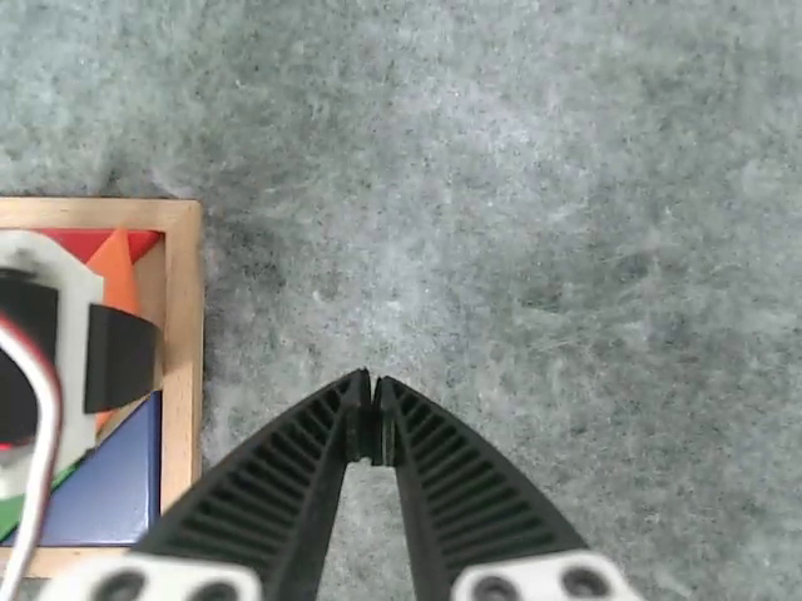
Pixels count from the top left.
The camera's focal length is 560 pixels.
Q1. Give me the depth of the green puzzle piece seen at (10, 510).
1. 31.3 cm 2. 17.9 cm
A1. 2. 17.9 cm

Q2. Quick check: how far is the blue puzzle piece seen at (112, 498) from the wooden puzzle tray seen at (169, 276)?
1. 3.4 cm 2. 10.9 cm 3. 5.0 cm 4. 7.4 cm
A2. 4. 7.4 cm

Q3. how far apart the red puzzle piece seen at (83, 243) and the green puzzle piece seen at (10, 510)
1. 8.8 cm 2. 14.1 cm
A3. 1. 8.8 cm

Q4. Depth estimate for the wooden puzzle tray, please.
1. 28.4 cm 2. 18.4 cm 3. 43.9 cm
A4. 2. 18.4 cm

